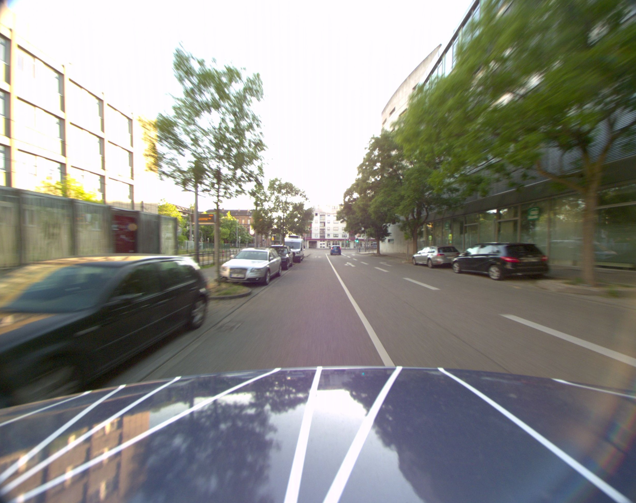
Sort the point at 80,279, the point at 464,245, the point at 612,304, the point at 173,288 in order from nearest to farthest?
the point at 80,279, the point at 173,288, the point at 612,304, the point at 464,245

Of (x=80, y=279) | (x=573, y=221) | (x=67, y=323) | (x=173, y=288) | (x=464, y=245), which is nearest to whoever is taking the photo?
(x=67, y=323)

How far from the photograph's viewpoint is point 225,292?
7.44 metres

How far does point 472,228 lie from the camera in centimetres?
1950

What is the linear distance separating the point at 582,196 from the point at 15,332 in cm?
1191

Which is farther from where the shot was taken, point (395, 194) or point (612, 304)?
point (395, 194)

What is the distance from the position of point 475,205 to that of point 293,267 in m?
13.6

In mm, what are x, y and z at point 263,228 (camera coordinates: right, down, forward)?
(-4310, -1809, 18601)

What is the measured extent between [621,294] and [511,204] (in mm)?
9696

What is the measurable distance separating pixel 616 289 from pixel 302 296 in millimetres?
9392

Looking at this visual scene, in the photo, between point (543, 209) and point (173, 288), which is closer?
point (173, 288)

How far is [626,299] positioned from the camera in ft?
19.6

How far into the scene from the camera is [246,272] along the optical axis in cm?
880

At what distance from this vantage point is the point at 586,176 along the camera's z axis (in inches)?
271

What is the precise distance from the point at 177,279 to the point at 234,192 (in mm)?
4964

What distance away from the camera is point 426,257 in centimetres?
1577

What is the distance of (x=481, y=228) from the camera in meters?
17.8

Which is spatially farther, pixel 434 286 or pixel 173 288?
pixel 434 286

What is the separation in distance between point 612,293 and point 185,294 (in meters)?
10.2

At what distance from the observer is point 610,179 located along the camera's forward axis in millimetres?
7613

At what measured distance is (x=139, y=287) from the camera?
3258mm

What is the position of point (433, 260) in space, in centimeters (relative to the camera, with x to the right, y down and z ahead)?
(729, 58, 1476)

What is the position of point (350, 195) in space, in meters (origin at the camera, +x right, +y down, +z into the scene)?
(4.36, -7.38, 31.18)
